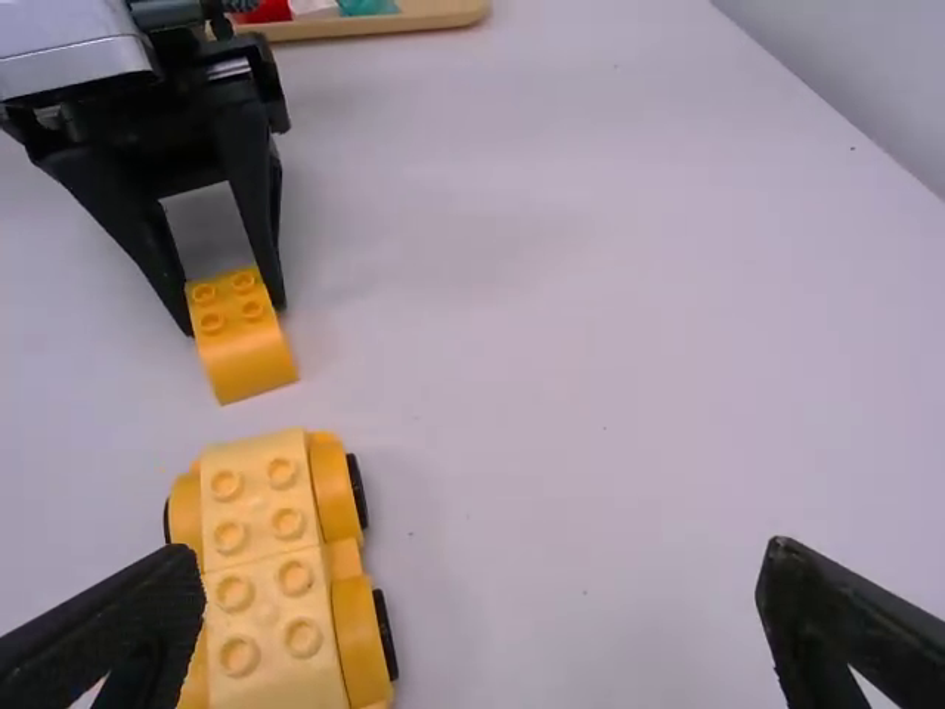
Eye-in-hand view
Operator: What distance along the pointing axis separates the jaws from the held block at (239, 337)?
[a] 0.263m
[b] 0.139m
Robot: [b] 0.139m
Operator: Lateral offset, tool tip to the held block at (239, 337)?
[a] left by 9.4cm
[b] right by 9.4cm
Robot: [a] left by 9.4cm
